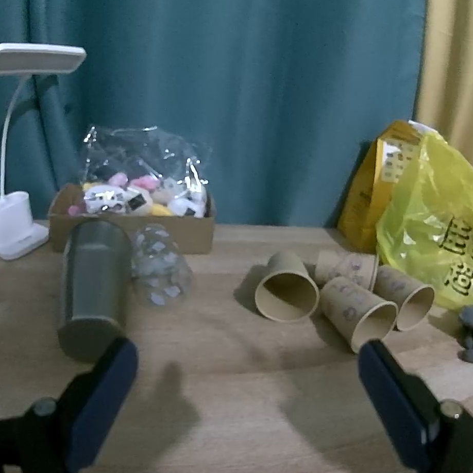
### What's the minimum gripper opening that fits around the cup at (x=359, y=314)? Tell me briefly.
The cup at (x=359, y=314): about 2.4 inches.

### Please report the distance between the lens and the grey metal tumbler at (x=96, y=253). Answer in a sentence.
The grey metal tumbler at (x=96, y=253) sits about 12.2 inches away.

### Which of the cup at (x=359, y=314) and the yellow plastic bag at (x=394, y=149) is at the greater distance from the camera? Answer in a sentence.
The yellow plastic bag lies farther out.

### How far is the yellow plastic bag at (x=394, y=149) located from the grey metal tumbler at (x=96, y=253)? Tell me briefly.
Approximately 20.3 inches.

